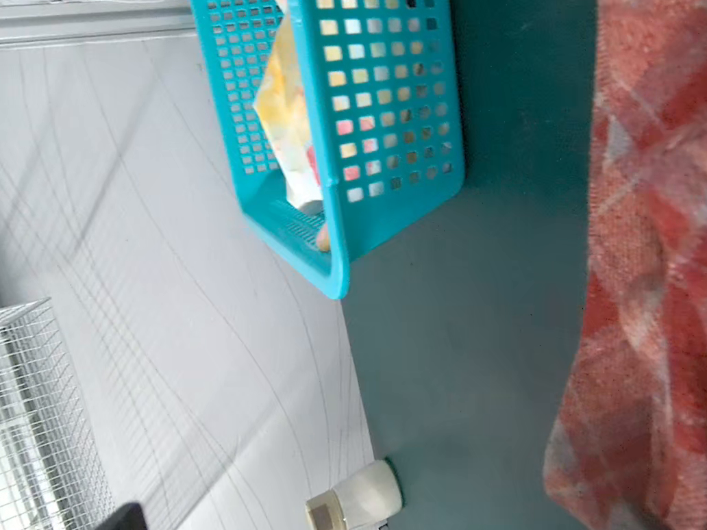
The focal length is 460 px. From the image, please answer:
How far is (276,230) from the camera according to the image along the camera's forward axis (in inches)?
15.51

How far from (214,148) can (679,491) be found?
1.860ft

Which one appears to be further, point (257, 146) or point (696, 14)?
point (257, 146)

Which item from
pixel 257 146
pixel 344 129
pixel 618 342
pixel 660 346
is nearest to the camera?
pixel 660 346

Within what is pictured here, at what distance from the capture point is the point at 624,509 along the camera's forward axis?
0.087 m

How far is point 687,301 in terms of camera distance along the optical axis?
0.432ft

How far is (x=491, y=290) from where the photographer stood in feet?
0.963

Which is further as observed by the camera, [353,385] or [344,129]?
[353,385]

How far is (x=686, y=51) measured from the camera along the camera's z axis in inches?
5.19

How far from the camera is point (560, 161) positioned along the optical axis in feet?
0.713

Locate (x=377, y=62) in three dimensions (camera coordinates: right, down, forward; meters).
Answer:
(0.013, -0.095, 0.232)

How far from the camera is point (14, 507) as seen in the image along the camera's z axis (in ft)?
1.775

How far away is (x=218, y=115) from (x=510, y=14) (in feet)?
1.166

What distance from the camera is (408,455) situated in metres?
0.515

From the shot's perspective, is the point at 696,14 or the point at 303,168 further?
the point at 303,168

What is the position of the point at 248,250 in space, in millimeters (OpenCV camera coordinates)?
(-137, -18, 618)

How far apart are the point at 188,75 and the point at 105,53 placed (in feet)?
0.297

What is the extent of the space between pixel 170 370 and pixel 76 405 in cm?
11.1

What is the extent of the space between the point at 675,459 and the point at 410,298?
26.9 centimetres

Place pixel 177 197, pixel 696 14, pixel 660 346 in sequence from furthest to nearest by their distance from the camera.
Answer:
pixel 177 197 > pixel 660 346 > pixel 696 14

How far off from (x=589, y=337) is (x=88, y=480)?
0.615 meters

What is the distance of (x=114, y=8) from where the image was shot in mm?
526

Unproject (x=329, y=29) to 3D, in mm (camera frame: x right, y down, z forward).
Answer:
(-11, -102, 213)
